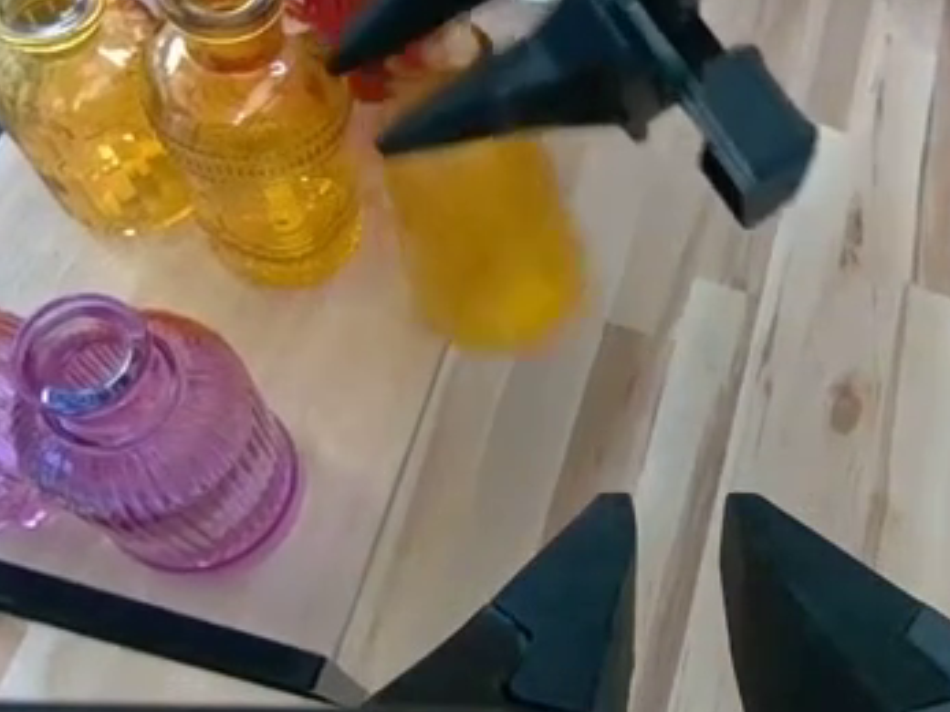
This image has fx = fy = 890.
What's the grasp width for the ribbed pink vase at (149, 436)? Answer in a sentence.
Side to side, the width of the ribbed pink vase at (149, 436) is about 58 millimetres.

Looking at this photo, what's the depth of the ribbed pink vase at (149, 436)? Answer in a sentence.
By my estimate, the ribbed pink vase at (149, 436) is 222 millimetres from the camera.

